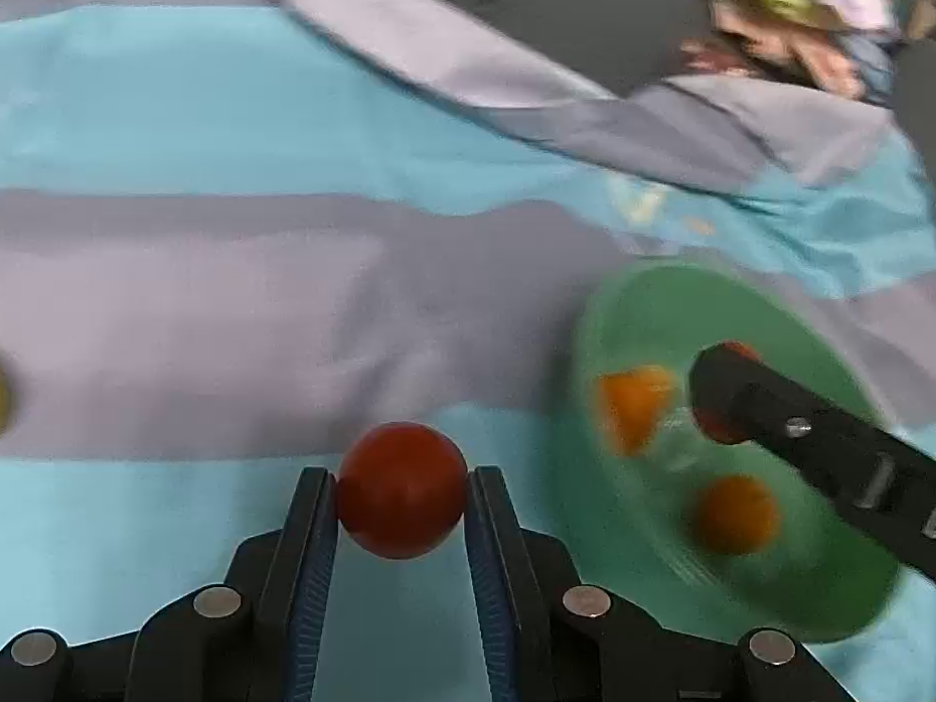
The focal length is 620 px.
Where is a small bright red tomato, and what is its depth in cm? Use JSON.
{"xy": [400, 486], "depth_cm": 11.7}
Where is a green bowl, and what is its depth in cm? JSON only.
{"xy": [819, 582], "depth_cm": 25.1}
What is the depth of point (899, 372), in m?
0.479
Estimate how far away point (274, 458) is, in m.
0.258
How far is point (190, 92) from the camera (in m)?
0.412
